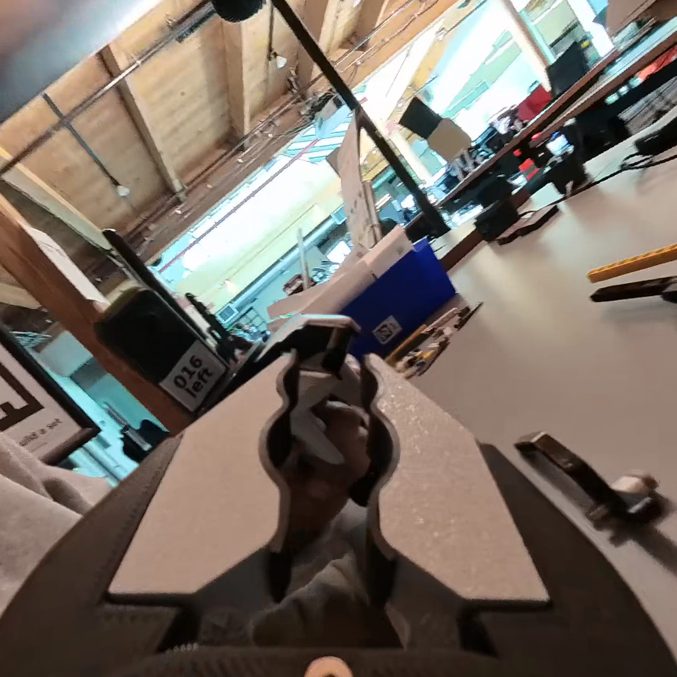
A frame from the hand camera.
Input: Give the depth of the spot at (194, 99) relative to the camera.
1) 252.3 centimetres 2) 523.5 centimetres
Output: 2
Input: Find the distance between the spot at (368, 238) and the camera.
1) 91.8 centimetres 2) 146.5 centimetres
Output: 2
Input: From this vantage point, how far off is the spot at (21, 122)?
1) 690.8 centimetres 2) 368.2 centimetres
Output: 2
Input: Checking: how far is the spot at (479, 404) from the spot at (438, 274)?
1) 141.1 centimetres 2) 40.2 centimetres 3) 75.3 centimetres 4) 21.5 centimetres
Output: 2
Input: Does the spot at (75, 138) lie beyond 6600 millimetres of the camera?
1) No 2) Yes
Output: 1
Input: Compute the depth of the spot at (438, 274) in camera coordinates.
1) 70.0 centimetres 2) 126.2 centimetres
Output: 1
